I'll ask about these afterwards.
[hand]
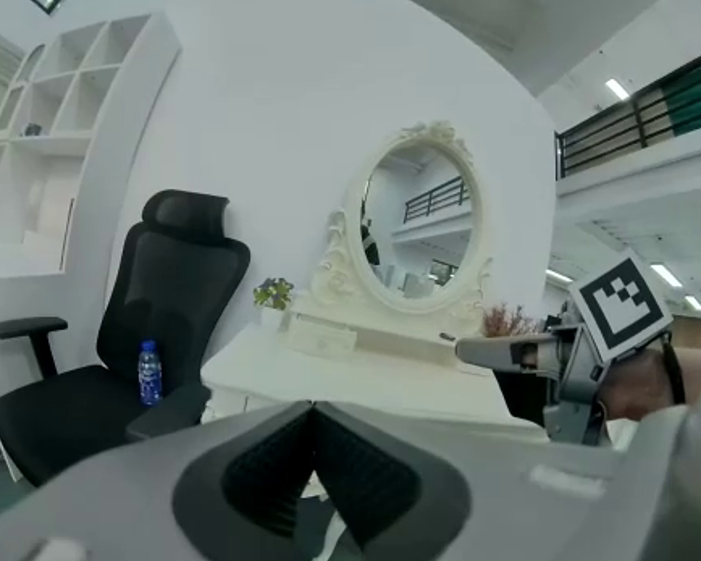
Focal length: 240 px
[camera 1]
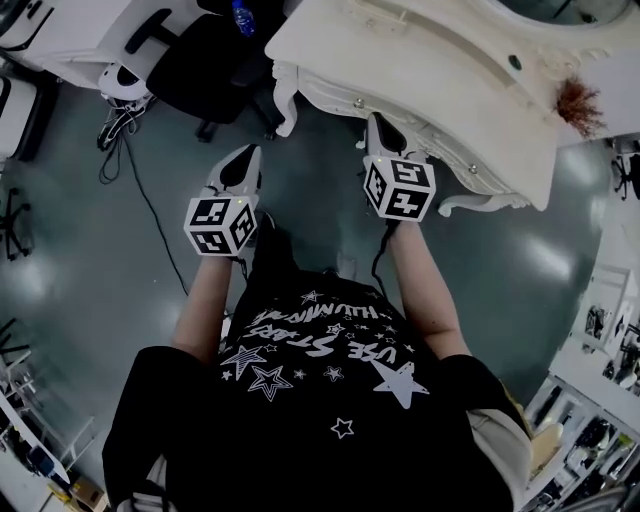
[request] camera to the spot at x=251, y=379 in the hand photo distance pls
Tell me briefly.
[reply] Depth: 38.9 centimeters.
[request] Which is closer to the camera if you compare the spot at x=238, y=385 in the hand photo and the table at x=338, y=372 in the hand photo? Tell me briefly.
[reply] Going with the spot at x=238, y=385 in the hand photo.
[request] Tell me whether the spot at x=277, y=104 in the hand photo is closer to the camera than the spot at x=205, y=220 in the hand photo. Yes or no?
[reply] No.
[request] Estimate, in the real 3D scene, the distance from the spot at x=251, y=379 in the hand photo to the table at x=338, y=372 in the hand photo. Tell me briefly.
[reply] My estimate is 20.7 centimeters.
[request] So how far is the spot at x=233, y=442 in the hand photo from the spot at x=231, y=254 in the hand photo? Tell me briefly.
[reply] roughly 75.2 centimeters
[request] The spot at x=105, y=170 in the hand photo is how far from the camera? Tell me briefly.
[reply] Roughly 58.8 centimeters from the viewpoint.
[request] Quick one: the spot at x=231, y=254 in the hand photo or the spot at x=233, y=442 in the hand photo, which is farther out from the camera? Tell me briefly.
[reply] That would be the spot at x=231, y=254 in the hand photo.
